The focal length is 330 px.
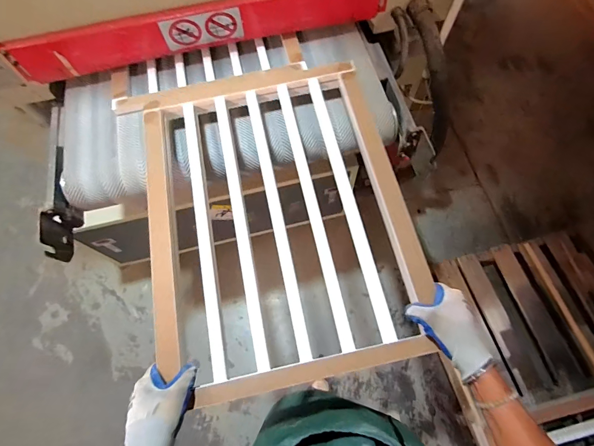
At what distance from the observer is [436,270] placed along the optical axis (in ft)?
4.87

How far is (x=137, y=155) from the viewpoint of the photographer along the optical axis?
2.576 feet

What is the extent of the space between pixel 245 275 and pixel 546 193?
172.5cm

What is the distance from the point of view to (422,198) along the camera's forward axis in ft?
5.63

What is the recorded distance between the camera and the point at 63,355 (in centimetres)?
161.9

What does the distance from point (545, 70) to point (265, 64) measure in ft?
6.22

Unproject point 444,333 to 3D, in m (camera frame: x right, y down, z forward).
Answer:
(0.218, 0.164, 0.495)

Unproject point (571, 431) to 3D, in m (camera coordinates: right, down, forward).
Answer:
(0.994, 0.755, 1.212)

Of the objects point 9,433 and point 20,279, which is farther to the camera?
point 20,279

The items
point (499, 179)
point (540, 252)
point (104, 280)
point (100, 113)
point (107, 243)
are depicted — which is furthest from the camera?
point (499, 179)

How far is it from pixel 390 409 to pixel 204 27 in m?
1.48

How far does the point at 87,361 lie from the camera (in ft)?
5.24

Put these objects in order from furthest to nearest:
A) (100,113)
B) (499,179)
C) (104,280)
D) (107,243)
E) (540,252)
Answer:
(499,179)
(104,280)
(540,252)
(107,243)
(100,113)

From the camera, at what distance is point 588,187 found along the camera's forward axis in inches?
62.53

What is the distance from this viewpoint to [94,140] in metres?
0.81

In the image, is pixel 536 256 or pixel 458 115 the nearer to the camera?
pixel 536 256

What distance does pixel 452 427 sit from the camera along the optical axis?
132.0cm

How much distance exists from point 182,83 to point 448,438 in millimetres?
1561

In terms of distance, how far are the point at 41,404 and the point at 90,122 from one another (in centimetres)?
154.5

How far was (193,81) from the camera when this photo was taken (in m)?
0.83

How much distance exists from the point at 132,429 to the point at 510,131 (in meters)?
2.06

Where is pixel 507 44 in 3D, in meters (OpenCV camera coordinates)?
(1.305, -1.109, 2.078)

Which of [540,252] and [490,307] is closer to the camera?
[490,307]
